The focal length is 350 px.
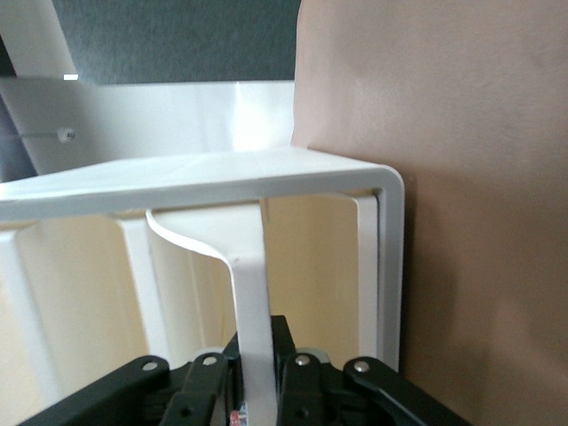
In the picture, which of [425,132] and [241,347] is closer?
[241,347]

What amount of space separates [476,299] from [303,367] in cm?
9.0

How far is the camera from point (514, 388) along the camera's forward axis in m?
0.134

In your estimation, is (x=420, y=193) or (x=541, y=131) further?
(x=420, y=193)

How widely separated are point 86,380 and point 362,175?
0.231 meters

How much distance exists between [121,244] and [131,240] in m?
0.021

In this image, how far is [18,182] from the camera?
264mm

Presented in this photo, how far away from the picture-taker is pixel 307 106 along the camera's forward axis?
501 millimetres

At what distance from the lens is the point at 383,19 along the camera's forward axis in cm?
23.0

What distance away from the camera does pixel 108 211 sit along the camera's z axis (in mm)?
184

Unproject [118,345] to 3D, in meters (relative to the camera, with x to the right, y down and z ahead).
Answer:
(-0.135, 0.104, 0.275)

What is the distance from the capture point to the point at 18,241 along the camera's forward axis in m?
0.181

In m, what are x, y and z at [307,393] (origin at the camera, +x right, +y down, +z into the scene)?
(0.006, 0.049, 0.095)

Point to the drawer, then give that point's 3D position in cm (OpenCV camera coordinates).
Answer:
[253,303], at (-1.2, 3.2, 12.8)

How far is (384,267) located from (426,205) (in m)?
0.046

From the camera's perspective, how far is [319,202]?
0.807 feet

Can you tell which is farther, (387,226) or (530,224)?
(387,226)

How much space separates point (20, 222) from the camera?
0.187 meters
